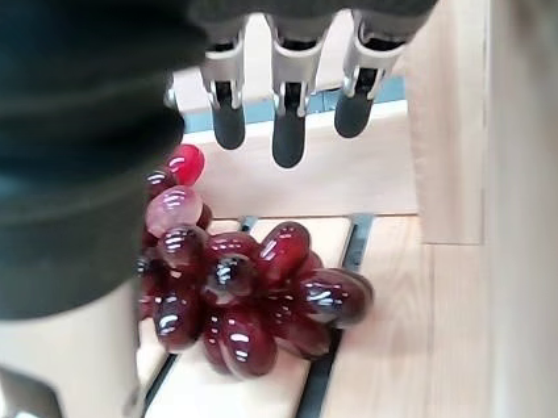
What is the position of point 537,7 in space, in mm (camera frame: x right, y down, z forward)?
(46, -36, 82)

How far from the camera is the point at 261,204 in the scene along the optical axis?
263 millimetres

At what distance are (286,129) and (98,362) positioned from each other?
12.6cm

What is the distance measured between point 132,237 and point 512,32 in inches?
3.07

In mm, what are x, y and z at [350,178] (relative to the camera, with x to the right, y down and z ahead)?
(40, -17, 243)

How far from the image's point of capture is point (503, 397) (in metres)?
0.094

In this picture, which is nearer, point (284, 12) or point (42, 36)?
point (42, 36)

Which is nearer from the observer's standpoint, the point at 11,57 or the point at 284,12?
the point at 11,57

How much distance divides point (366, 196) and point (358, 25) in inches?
5.05

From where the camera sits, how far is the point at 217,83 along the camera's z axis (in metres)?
0.161

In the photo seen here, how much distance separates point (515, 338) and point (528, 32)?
0.192ft

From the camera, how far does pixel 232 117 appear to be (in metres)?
0.174

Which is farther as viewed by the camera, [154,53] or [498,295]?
[498,295]

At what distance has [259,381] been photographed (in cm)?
17.3

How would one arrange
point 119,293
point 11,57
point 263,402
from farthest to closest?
point 263,402
point 119,293
point 11,57

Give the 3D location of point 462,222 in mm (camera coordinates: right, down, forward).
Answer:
(87, 7, 208)

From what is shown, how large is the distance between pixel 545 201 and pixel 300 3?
0.183 feet

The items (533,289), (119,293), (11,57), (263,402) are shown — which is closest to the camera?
(11,57)

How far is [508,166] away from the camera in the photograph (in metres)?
0.087

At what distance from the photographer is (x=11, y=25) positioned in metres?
0.040

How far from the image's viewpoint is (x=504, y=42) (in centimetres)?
8.5

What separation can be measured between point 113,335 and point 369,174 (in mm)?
196

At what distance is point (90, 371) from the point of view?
0.063 metres
